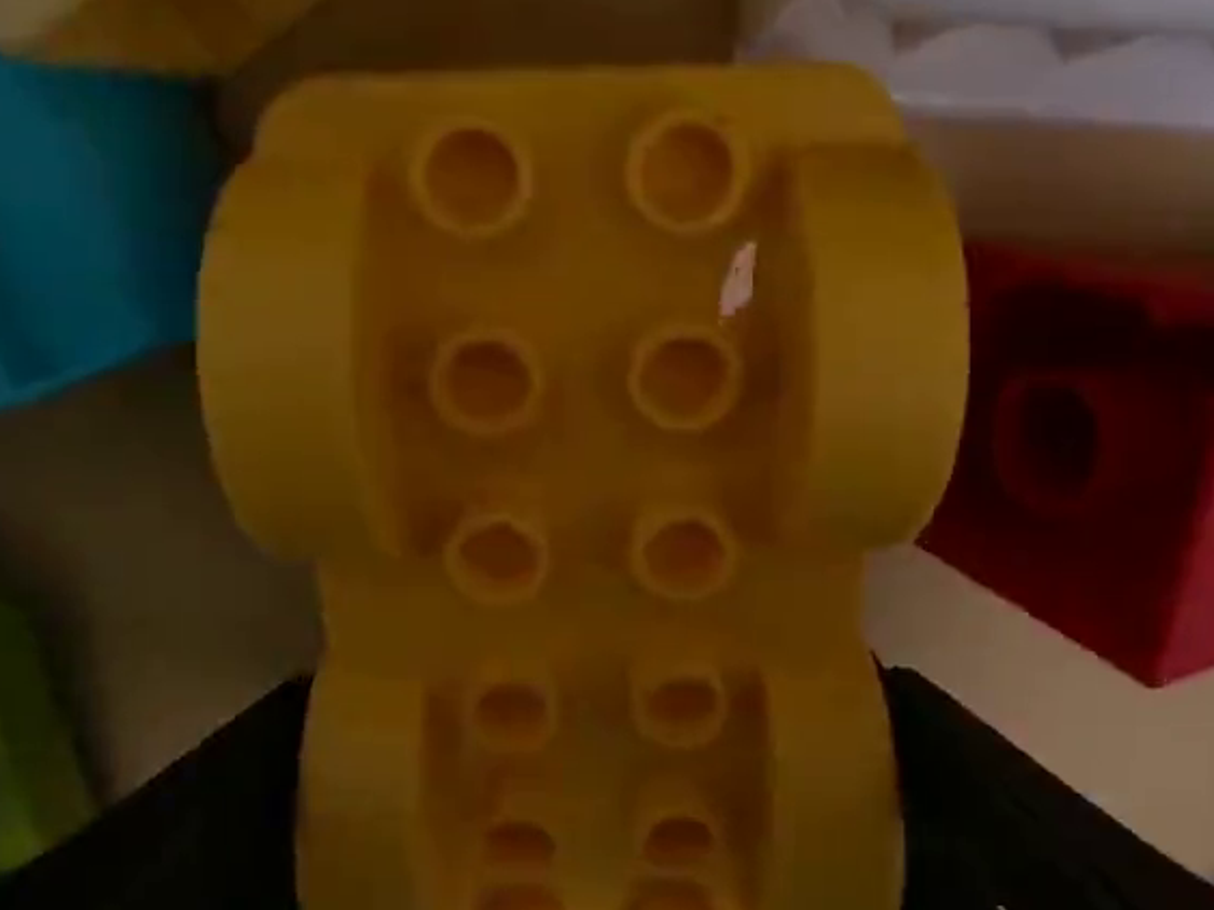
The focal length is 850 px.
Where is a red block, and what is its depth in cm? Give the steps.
Pixel: (1105, 503)
Edges: (1087, 645), (1147, 277)
Size in pixels = √((1147 - 1087)² + (645 - 277)²) = 373 px
Real size ≈ 3.2 cm
Depth = focal length × real size / size in pixels = 850 × 3.2 / 373 = 7.3 cm
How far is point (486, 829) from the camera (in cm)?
8.1
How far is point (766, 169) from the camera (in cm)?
6.7
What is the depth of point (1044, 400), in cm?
7.6
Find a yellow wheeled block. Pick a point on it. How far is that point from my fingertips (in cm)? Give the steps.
Where the fingertips would meet: pixel (602, 719), depth ≈ 9.5 cm
Yellow wheeled block: pixel (587, 361), depth ≈ 7.0 cm
Ahead = object depth - fingertip depth = 7.0 - 9.5 = -2.5 cm
Right of the fingertips ≈ -0.1 cm
Down from the fingertips ≈ -3.9 cm
Total distance = √(ahead² + right² + down²) = √((-2.5)² + (-0.1)² + (-3.9)²) = 4.6 cm
